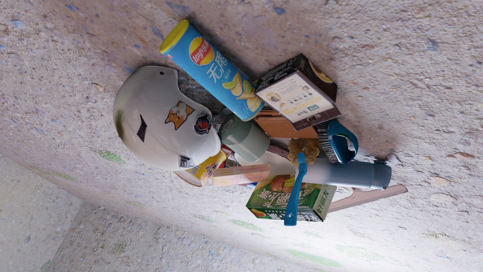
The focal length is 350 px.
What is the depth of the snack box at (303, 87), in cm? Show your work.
Edge pixels: (274, 67), (332, 119)
Real span across the line of sight ≈ 14.3 cm
Span in the image = √((332 - 274)² + (119 - 67)²) = 78 px
Depth = focal length × real span / span in the image = 350 × 14.3 / 78 = 64.2 cm
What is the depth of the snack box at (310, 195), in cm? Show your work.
Edge pixels: (250, 195), (332, 200)
Real span across the line of sight ≈ 22.1 cm
Span in the image = √((332 - 250)² + (200 - 195)²) = 82 px
Depth = focal length × real span / span in the image = 350 × 22.1 / 82 = 94.3 cm
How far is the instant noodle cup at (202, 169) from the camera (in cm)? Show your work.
Edge pixels: (176, 175), (225, 152)
Real span across the line of sight ≈ 15.2 cm
Span in the image = √((225 - 176)² + (175 - 152)²) = 54 px
Depth = focal length × real span / span in the image = 350 × 15.2 / 54 = 98.5 cm
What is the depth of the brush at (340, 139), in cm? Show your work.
Edge pixels: (334, 119), (334, 163)
Real span across the line of sight ≈ 9.5 cm
Span in the image = 163 - 119 = 44 px
Depth = focal length × real span / span in the image = 350 × 9.5 / 44 = 75.6 cm
